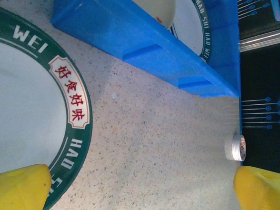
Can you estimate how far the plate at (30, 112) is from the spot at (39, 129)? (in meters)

0.018 meters

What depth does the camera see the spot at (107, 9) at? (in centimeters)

14.1 centimeters

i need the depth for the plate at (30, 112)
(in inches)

6.6 inches

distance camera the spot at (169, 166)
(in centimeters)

33.9 centimeters

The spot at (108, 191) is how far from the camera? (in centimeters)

23.3 centimeters

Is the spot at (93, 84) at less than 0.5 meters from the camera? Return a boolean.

true

